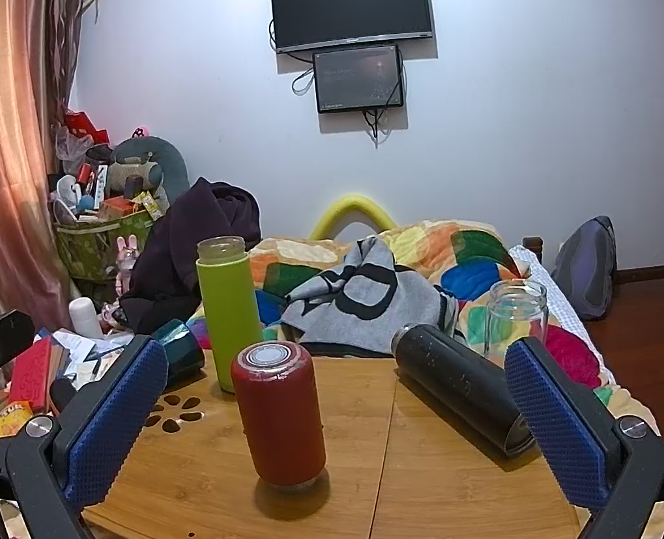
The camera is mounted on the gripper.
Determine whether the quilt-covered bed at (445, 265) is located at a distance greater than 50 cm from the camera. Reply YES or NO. YES
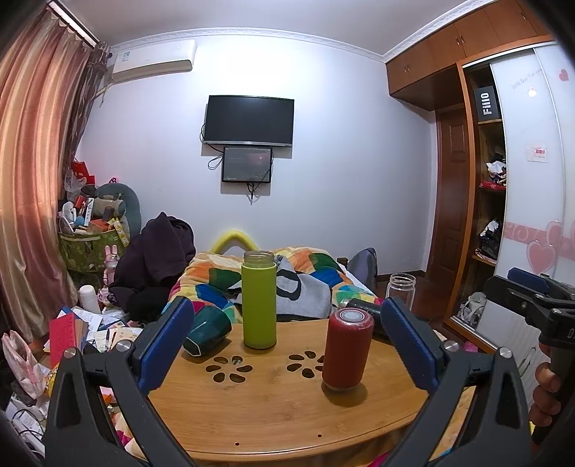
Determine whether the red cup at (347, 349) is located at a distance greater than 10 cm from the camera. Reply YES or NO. YES
